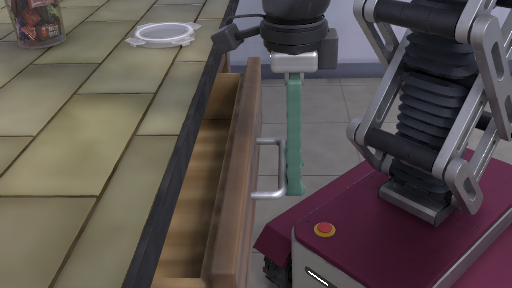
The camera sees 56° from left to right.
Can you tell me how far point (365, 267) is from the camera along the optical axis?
3.245 ft

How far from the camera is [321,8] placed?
465mm

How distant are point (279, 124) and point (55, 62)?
1481 mm

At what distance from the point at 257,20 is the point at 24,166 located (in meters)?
2.061

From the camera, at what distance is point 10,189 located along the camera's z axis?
1.325 ft

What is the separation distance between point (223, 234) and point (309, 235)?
0.708m

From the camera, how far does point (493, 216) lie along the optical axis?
43.45 inches

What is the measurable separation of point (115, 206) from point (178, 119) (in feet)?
0.484

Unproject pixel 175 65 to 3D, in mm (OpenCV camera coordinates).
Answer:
(-106, -103, 637)

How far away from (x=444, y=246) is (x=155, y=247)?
2.730 ft

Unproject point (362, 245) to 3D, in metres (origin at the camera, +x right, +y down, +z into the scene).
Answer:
(0.229, 0.218, 1.044)

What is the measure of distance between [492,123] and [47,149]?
92.9cm

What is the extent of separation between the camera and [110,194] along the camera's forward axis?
1.288ft

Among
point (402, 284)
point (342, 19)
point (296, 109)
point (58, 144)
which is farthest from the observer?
point (342, 19)

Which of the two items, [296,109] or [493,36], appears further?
[493,36]

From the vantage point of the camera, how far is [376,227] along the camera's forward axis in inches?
42.95

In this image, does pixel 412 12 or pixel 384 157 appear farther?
pixel 384 157

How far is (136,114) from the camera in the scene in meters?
0.516

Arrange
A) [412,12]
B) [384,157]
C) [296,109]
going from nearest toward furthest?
[296,109]
[412,12]
[384,157]

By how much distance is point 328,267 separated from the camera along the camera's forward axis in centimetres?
102.3

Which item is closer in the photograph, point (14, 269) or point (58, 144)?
point (14, 269)

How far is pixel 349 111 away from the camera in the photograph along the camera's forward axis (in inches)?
85.77

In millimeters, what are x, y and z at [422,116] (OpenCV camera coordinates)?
(348, -57, 1015)
